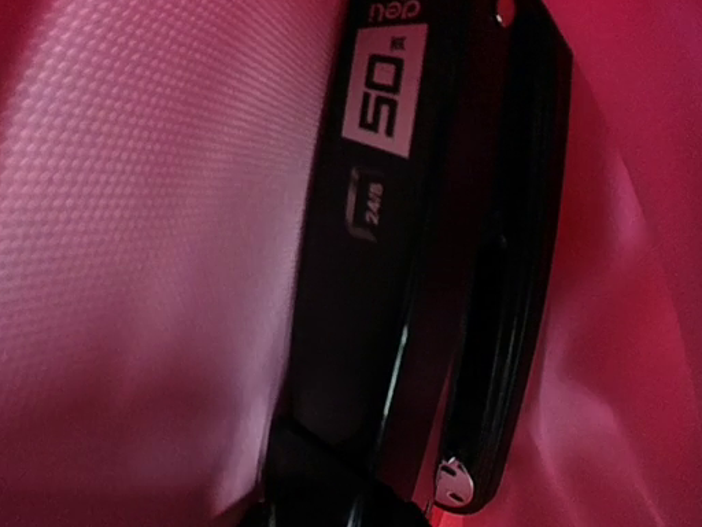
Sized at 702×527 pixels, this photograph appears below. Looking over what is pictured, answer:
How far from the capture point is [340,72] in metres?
0.082

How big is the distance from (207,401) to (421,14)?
7.6 cm

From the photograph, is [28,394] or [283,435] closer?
[28,394]

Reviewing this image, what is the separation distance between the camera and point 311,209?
8.7 centimetres

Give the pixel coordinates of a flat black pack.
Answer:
[418,233]

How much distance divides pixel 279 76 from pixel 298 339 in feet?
0.160

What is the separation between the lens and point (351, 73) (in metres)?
0.081

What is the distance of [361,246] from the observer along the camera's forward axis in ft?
0.266

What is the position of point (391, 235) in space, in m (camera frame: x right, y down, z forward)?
(0.007, -0.005, 0.078)

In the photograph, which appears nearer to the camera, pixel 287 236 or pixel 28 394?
pixel 28 394

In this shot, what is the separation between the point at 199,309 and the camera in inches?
2.76

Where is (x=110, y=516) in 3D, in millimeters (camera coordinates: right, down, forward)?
(-39, 40, 60)

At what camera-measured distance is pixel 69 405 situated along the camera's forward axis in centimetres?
5.3

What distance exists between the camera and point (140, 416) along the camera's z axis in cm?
6.3

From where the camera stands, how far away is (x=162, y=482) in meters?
0.069

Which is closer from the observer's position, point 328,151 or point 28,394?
point 28,394

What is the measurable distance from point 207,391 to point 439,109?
61mm
